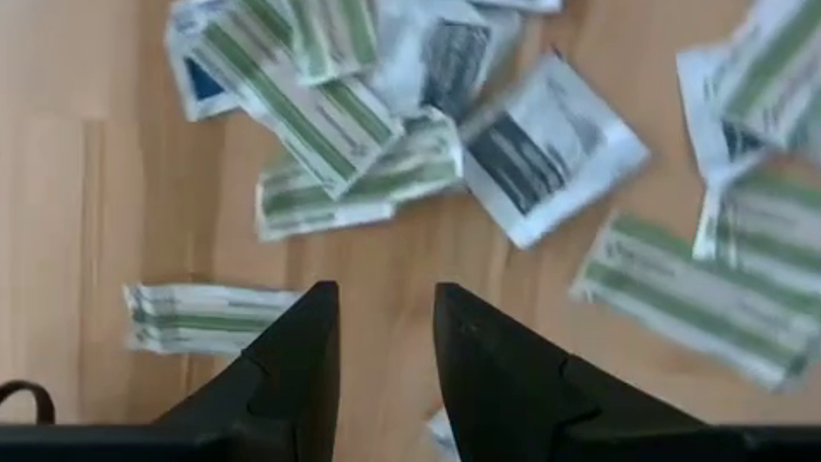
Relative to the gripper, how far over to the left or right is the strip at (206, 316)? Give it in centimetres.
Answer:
6.8 centimeters left
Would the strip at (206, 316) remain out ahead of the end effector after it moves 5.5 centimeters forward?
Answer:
yes
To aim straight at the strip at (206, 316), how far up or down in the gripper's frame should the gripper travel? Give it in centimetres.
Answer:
7.0 centimeters down
